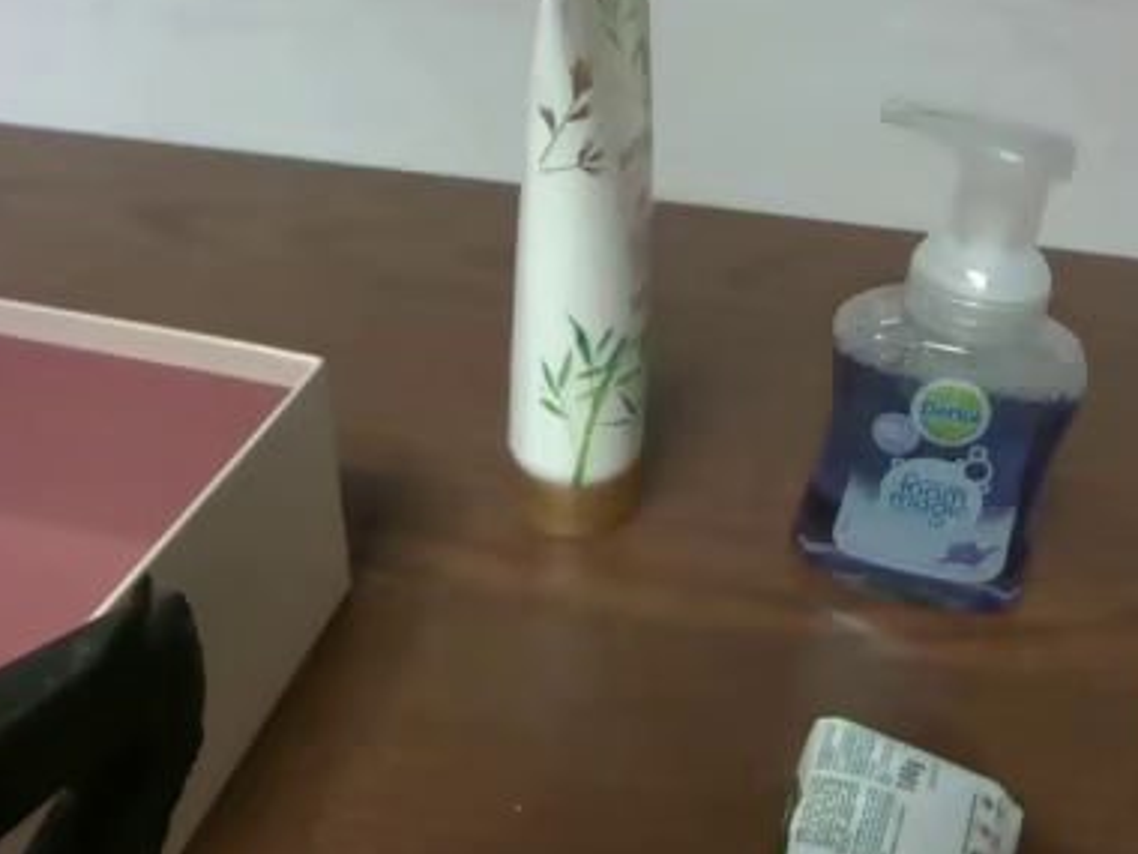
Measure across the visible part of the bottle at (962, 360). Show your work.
Physical span ≈ 7.7 cm
Edges: (835, 331), (1083, 388)
Span in the image = √((1083 − 835)² + (388 − 331)²) = 254 px
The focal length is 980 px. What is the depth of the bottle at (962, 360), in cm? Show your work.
Distance = focal length × physical span ÷ span in the image = 980 × 7.7 ÷ 254 = 29.7 cm
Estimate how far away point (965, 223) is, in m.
0.282
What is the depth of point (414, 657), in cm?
29.9
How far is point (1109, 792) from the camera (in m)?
0.278
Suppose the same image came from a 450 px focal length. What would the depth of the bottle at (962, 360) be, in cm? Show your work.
Distance = focal length × physical span ÷ span in the image = 450 × 7.7 ÷ 254 = 13.6 cm
